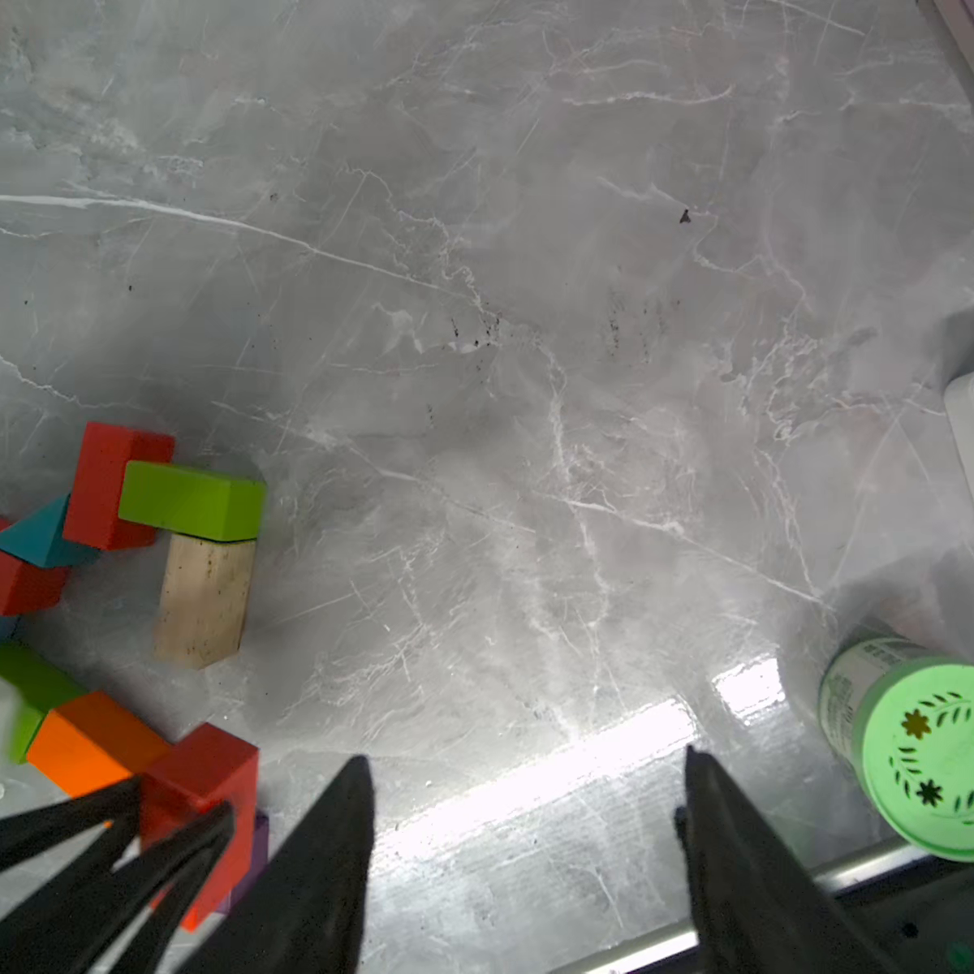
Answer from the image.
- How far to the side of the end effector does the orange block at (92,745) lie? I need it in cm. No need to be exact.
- left 22 cm
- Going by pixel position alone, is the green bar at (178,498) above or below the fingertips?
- above
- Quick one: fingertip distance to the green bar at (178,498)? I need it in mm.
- 253 mm
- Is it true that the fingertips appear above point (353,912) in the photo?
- yes
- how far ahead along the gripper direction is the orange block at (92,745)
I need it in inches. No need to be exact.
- 5 in
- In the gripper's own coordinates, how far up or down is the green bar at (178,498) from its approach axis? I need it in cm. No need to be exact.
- down 5 cm
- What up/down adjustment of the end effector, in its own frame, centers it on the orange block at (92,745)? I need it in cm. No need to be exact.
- down 16 cm
